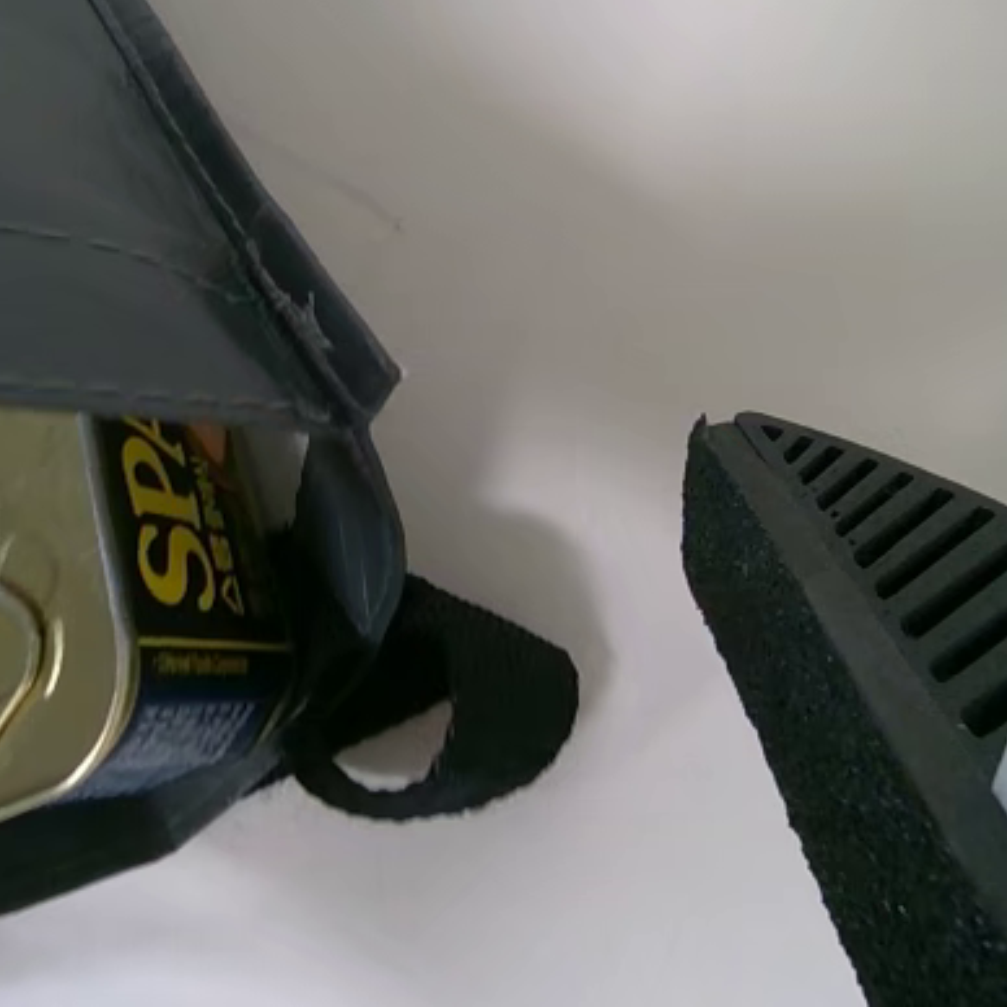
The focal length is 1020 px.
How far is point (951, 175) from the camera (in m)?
0.158
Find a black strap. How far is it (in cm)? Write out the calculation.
Pixel: (504, 681)
Edge pixels: (382, 818), (510, 623)
Size in the image = sqrt((510 - 382)^2 + (818 - 623)^2) = 233 px
True size ≈ 3.8 cm
Depth = focal length * true size / size in the image = 1020 * 3.8 / 233 = 16.6 cm
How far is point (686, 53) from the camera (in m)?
0.181
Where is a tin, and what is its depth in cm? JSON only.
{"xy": [125, 663], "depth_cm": 14.7}
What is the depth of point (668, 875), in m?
0.152
